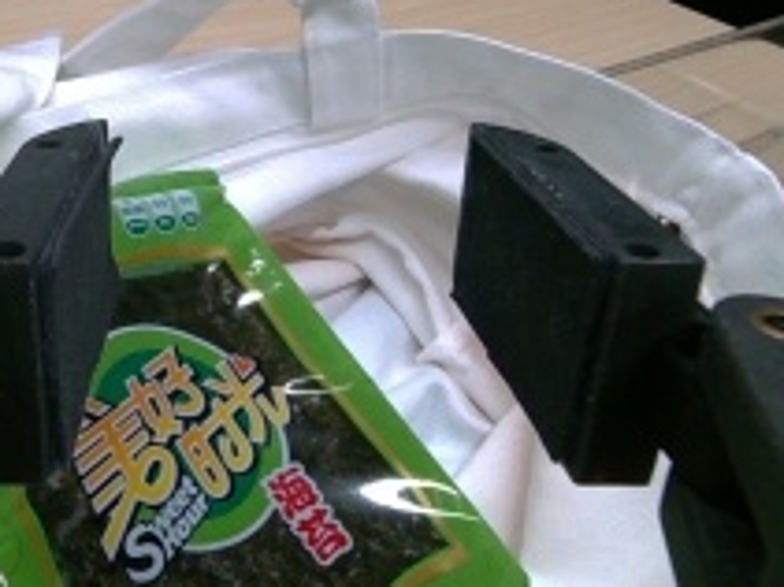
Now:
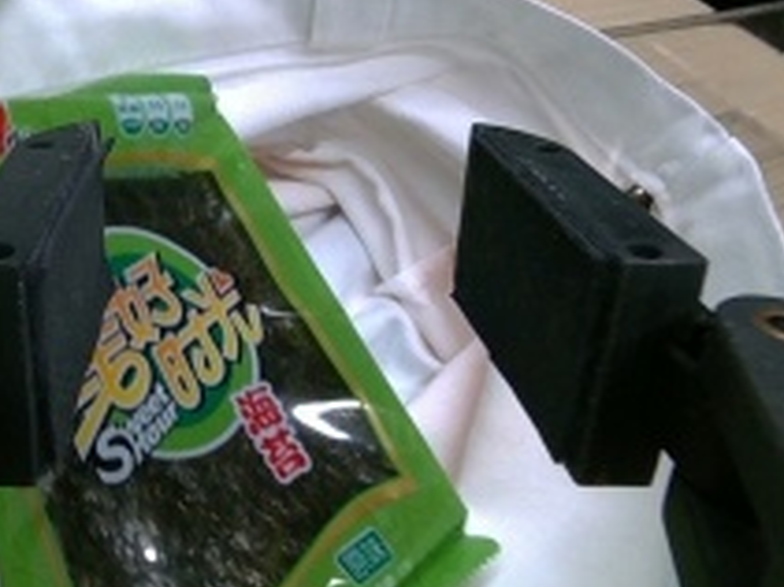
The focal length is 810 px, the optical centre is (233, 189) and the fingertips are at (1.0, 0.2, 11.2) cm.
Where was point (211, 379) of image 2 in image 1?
[239, 465]
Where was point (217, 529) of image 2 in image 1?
out of view
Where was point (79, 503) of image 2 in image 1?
out of view
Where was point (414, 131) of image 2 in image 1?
[430, 194]
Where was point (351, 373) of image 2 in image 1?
[385, 444]
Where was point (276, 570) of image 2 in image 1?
out of view
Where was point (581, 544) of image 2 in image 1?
out of view
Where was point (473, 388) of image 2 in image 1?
[525, 446]
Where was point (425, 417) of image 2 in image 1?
[477, 484]
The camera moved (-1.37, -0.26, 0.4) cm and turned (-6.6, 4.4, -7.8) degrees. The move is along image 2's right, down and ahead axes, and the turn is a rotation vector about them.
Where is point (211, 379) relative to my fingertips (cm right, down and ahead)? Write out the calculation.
In image 1: (239, 465)
Lens distortion: small
Corrected for the turn = (239, 465) rotated by (6.6, -4.4, 7.8) degrees = (147, 360)
Disparity in x = 147 − 211 = -64 px
Pixels from centre = 147 − 233 = -86 px
Depth = (focal length × move right − pixels from centre × move ahead) / disparity = (810 × (-1.37) − (-86) × 0.4) / (-64) = (-1109.7 − (-34.4)) / (-64) = -1075.3 / (-64) = 16.8 cm
Right of the camera = (x − centre x) × depth / focal length = (211 − 233) × 16.8 / 810 = -0.5 cm
Down from the camera = (y − centre y) × depth / focal length = (379 − 189) × 16.8 / 810 = 3.9 cm
From the fingertips = (right, down, depth) − fingertips = (-0.5, 3.9, 16.8) − (1.0, 0.2, 11.2) = (-1.5, 3.7, 5.6) cm
Would the fingertips close on that exact spot? no
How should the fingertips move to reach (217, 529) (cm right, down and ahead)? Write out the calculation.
In image 1: out of view, so can't triangulate
Depth by eye ≈ 15.1 cm
Right of the camera = (x − centre x) × depth / focal length = (217 − 233) × 15.1 / 810 = -0.3 cm
Down from the camera = (y − centre y) × depth / focal length = (529 − 189) × 15.1 / 810 = 6.3 cm
From the fingertips = (right, down, depth) − fingertips = (-0.3, 6.3, 15.1) − (1.0, 0.2, 11.2) = (-1.3, 6.1, 3.9) cm
Would the fingertips close on that exact spot? no
